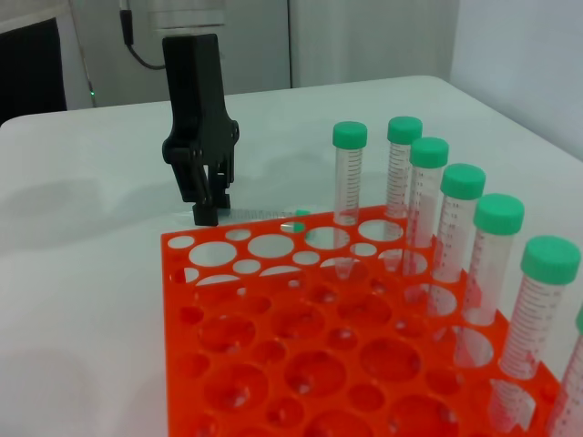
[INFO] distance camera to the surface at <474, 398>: 25.0 centimeters
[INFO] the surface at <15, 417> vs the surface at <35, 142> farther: the surface at <35, 142>
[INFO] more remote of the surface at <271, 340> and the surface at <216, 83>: the surface at <216, 83>
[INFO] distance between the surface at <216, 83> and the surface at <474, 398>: 29.7 centimeters
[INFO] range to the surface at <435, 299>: 31.1 centimeters
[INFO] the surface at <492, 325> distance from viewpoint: 27.7 centimeters
